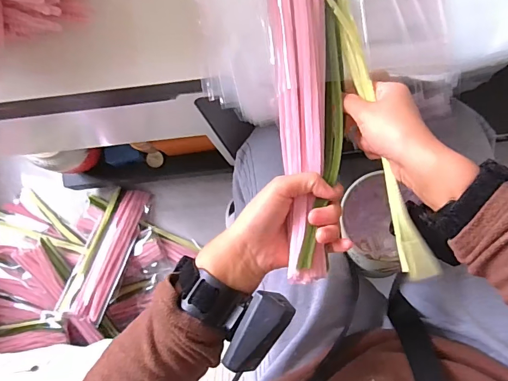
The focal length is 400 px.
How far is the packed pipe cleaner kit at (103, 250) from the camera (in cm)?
87.1
